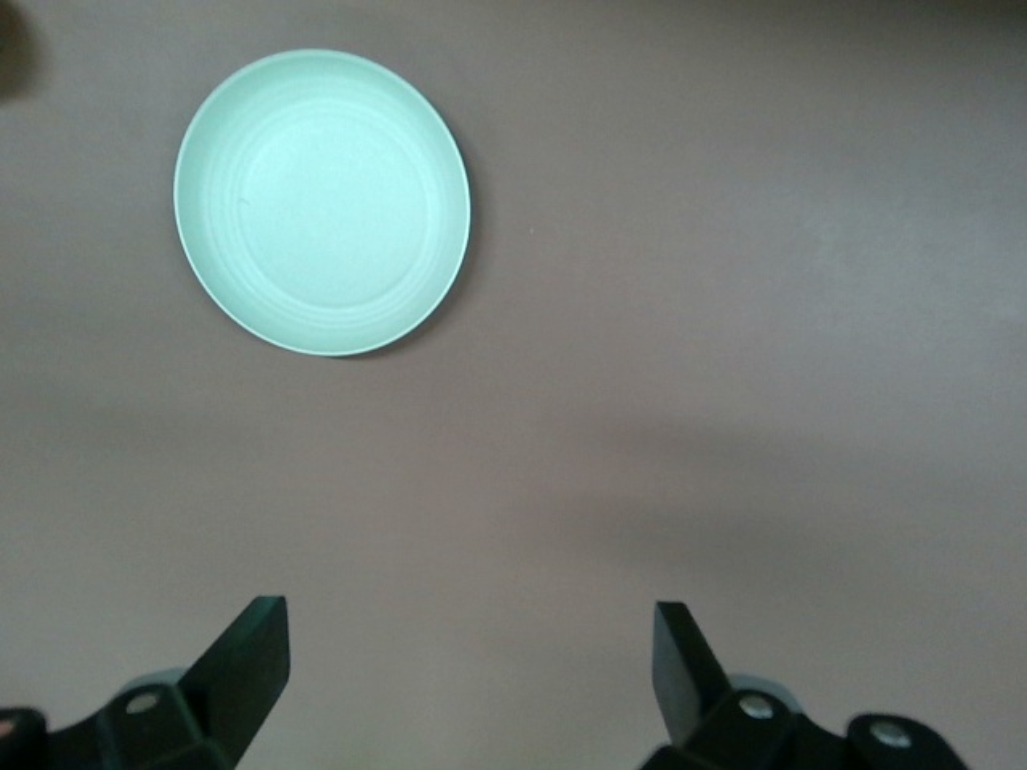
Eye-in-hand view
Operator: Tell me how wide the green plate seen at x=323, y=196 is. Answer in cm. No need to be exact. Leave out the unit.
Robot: 23
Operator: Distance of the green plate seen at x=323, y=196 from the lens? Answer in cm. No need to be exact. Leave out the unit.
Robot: 50
